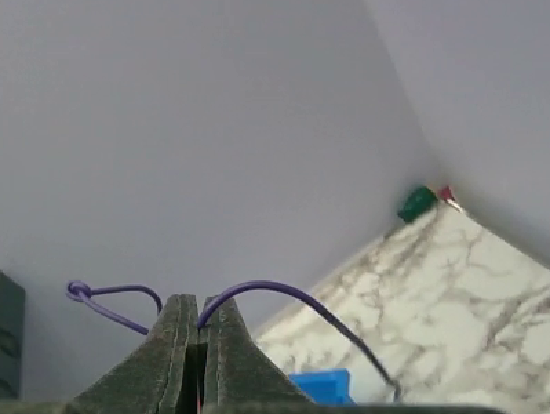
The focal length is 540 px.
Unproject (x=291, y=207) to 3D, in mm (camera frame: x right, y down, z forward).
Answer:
(22, 2, 770)

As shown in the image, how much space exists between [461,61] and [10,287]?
58.1 cm

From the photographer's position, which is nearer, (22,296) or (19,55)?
(19,55)

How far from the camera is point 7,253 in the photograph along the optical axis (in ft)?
2.112

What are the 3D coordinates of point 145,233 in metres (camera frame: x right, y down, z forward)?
(-0.171, 0.036, 0.702)

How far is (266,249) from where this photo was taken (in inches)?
30.87

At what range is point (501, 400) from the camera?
0.576 m

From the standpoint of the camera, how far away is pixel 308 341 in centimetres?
76.2

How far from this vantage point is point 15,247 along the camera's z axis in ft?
2.117

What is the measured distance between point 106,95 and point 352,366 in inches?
17.71

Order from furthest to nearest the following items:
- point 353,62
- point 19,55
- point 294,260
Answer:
point 294,260 > point 353,62 > point 19,55

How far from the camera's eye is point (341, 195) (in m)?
0.791

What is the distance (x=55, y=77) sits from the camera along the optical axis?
58.4 cm

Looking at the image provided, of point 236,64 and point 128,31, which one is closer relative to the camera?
point 128,31

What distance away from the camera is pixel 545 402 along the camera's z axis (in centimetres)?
55.5

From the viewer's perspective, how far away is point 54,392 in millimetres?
752

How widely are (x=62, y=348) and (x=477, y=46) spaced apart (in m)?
0.633

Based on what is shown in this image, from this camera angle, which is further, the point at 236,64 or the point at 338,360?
the point at 338,360

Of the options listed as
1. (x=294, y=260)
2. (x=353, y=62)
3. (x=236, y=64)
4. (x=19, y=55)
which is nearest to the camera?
(x=19, y=55)

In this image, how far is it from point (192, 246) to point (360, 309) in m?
0.248

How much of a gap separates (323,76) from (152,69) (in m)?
0.217

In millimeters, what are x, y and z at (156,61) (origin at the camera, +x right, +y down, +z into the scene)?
(-136, -165, 617)

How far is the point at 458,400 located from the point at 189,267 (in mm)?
377
